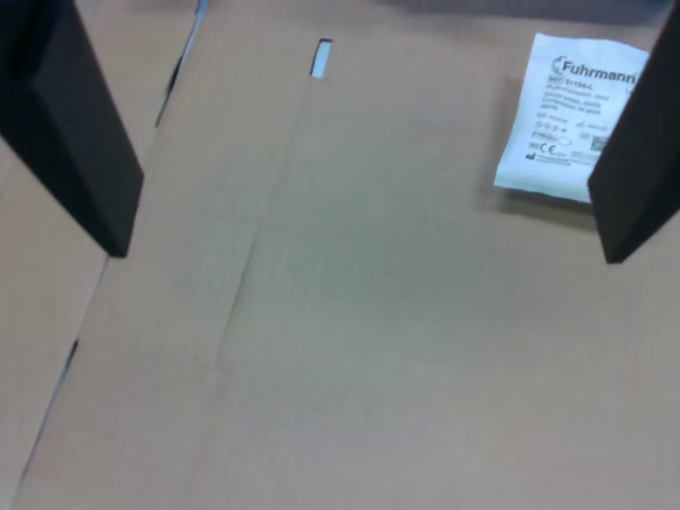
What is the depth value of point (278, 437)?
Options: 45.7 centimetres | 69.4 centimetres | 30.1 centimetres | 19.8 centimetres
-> 30.1 centimetres
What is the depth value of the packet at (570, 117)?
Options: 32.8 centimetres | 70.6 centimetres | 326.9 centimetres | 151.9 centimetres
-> 32.8 centimetres
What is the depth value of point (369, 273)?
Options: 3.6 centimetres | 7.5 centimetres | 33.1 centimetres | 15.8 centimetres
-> 33.1 centimetres
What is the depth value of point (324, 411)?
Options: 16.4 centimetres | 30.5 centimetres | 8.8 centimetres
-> 30.5 centimetres
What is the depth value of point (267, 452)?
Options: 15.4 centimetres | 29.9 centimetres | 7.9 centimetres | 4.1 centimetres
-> 29.9 centimetres
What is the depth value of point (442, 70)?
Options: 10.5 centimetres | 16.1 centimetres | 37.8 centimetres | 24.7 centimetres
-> 37.8 centimetres
